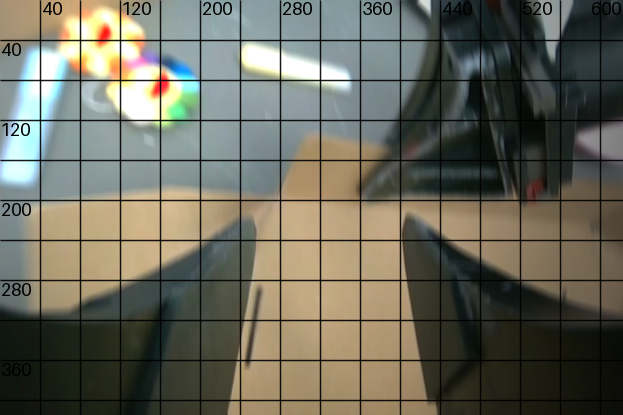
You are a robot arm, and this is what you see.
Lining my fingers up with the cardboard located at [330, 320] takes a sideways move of 0.003m to the right.
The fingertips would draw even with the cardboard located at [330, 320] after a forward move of 0.021m.
